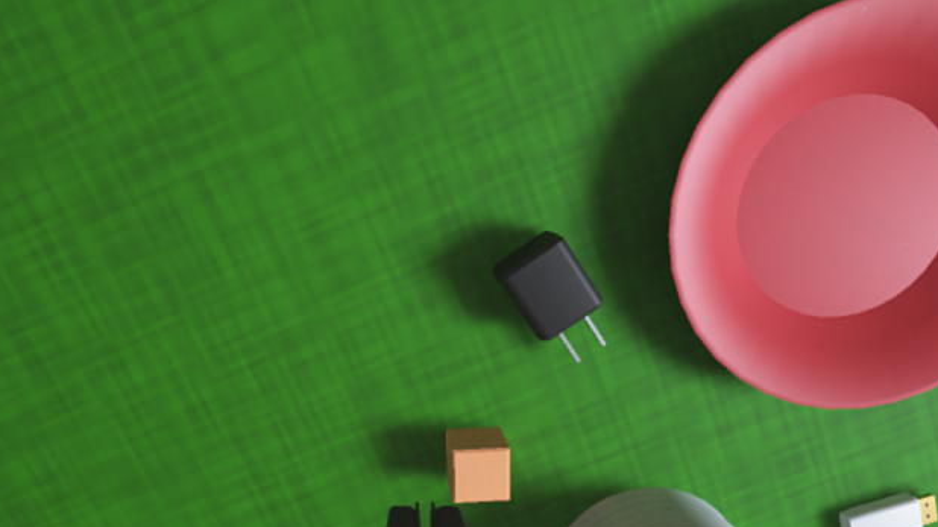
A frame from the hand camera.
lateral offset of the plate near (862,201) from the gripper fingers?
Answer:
My estimate is 194 millimeters to the right.
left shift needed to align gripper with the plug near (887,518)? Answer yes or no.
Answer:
no
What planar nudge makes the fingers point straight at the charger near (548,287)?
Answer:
56 millimeters to the right and 24 millimeters up should do it.
